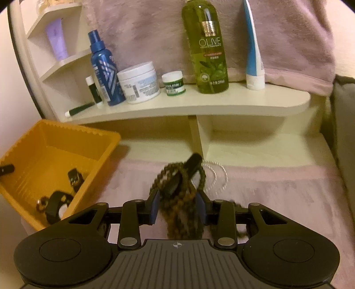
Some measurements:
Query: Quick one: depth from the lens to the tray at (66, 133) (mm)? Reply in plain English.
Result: From the lens, the tray at (66, 133) is about 304 mm away.
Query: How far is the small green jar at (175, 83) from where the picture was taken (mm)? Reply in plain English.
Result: The small green jar at (175, 83) has a depth from the camera of 230 mm.
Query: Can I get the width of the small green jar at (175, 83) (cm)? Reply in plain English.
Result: The width of the small green jar at (175, 83) is 2.9 cm.
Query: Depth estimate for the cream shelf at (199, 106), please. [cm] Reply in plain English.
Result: The distance between the lens and the cream shelf at (199, 106) is 19.6 cm.
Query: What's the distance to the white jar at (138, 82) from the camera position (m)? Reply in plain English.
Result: Relative to the camera, the white jar at (138, 82) sits at a depth of 0.233 m.
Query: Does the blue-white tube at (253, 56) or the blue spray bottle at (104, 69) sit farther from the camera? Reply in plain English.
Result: In this photo, of the blue-white tube at (253, 56) and the blue spray bottle at (104, 69), the more distant one is the blue spray bottle.
